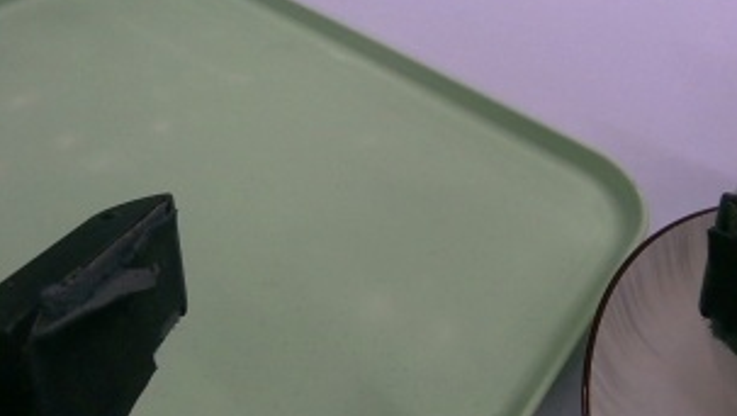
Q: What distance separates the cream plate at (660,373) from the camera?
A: 16.2cm
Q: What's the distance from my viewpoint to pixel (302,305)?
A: 19.2cm
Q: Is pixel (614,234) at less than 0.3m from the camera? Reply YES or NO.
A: YES
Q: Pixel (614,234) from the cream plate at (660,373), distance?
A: 6.2cm
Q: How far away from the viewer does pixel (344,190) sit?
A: 22.7cm
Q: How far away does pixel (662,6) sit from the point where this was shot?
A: 32.6cm
